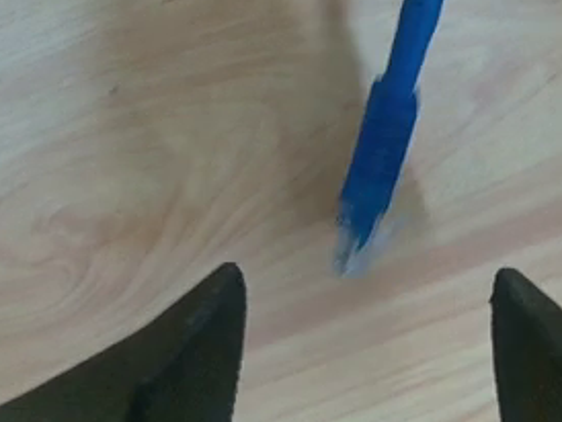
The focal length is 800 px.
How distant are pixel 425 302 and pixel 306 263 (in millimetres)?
29

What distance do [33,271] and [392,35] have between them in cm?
8.4

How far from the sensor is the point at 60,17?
0.473ft

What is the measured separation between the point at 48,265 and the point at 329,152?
60 mm

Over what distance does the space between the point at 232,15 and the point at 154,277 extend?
0.183 feet

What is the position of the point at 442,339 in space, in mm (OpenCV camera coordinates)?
(37, 30, 182)

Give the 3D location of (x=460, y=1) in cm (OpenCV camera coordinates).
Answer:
(3.5, -4.0, 15.0)

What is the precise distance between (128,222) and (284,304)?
0.037 metres

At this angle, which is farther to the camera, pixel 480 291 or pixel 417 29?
pixel 480 291

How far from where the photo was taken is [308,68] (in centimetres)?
15.3

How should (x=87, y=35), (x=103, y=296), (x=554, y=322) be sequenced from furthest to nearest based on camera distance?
(x=103, y=296) → (x=87, y=35) → (x=554, y=322)

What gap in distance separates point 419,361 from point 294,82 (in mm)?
73

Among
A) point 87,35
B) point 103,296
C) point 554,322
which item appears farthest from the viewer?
point 103,296

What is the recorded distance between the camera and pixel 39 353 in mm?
172

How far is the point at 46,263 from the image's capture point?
163 millimetres

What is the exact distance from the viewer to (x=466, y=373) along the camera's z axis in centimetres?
18.7

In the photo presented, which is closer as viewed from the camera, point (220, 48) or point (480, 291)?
point (220, 48)

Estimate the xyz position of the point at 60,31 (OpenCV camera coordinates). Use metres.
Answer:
(-0.039, -0.032, 0.145)

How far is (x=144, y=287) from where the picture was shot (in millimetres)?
168

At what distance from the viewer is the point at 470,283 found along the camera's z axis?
0.177m

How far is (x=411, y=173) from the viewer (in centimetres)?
16.4

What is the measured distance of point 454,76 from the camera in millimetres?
156
